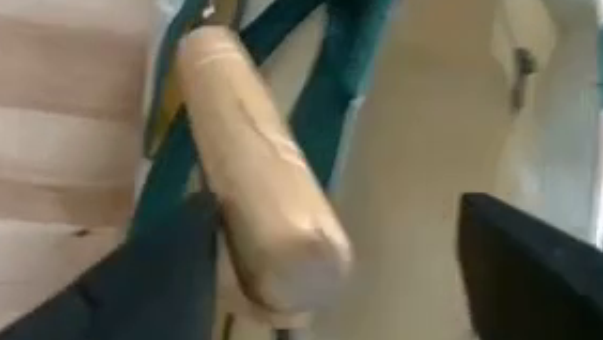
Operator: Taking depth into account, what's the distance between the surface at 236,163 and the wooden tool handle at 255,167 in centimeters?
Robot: 0.4 centimetres
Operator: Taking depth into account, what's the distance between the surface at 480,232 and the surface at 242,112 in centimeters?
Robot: 4.7 centimetres
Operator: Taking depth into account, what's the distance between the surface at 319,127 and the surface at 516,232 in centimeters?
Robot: 7.2 centimetres
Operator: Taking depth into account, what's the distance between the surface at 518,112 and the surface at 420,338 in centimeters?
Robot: 8.0 centimetres
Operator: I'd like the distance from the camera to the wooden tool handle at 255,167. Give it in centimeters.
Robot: 11.1 centimetres
